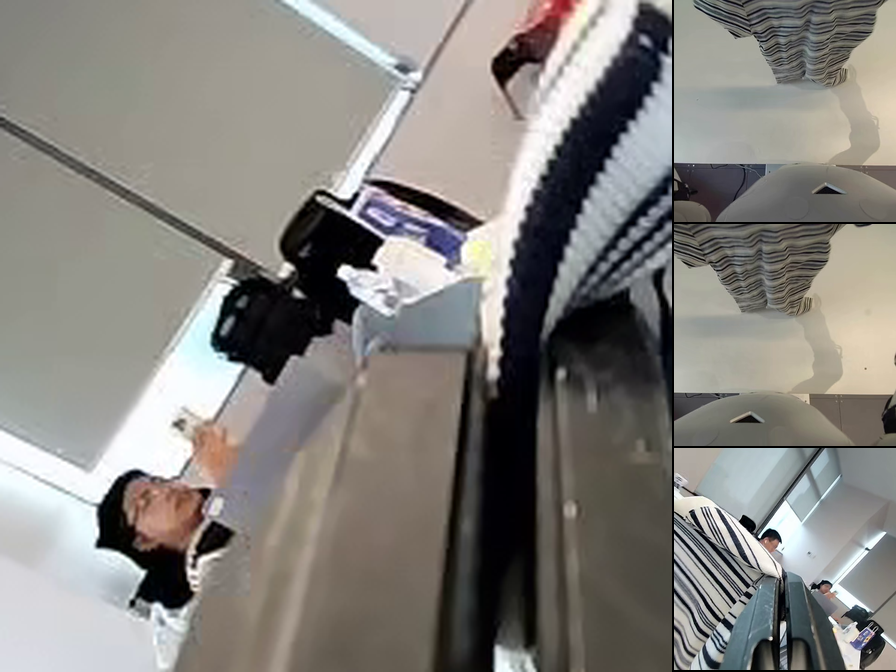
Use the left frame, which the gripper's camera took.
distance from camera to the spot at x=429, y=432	0.069 meters.
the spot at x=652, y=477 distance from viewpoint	0.062 meters.
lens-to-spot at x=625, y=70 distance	0.067 meters.
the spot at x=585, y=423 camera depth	0.067 meters.
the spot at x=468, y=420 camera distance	0.069 meters.
